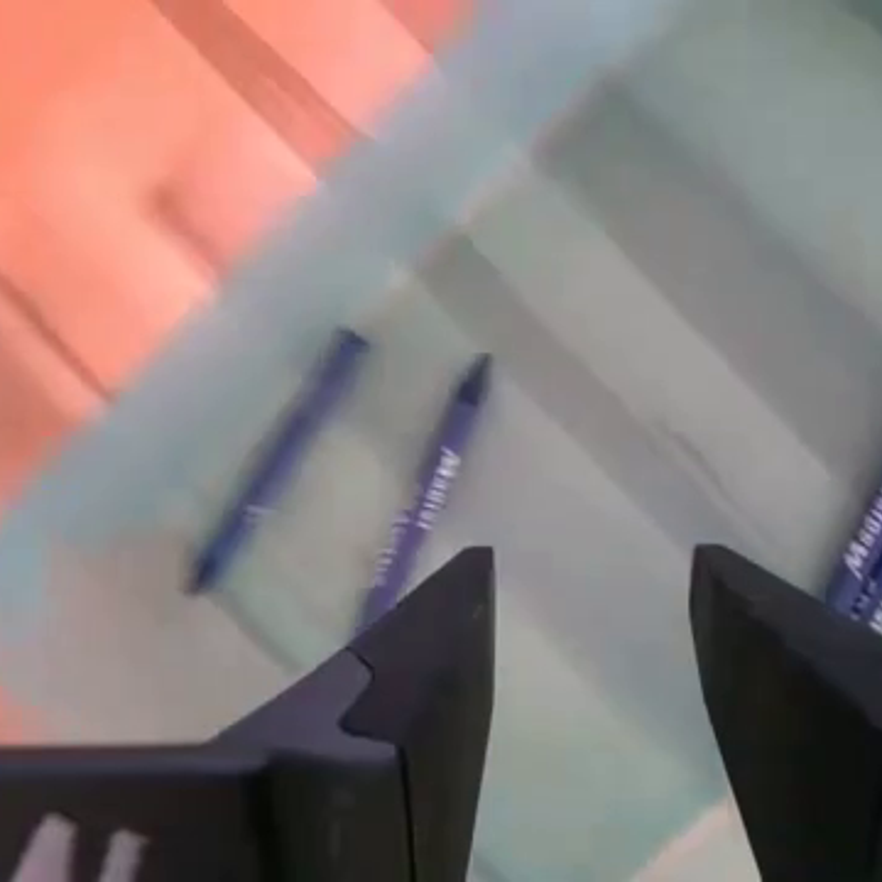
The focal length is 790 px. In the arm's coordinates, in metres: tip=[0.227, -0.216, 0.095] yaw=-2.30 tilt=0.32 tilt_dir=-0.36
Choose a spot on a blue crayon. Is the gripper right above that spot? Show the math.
Blue crayon: at (329, 380)
Spot straight below the gripper: (614, 483)
Error right in the image ~ -0.078 m
Error up in the image ~ 0.028 m
Image right, in the arm's axes = (cos(yaw), sin(yaw)) = (cos(-2.30), sin(-2.30)) = (-0.666, -0.746)
Image up, in the arm's axes = (-sin(yaw), cos(yaw)) = (0.746, -0.666)
Move = error right * image right + error up * image up = -0.078 * (-0.666, -0.746) + 0.028 * (0.746, -0.666) = (0.073, 0.040) m
Goal = tip + move = (0.227, -0.216) + (0.073, 0.040) = (0.300, -0.176) m
Length of the move = sqrt(0.073**2 + 0.040**2) = 0.083 m
Lined up (within 0.02 m)? 0.083 >= 0.02, so no
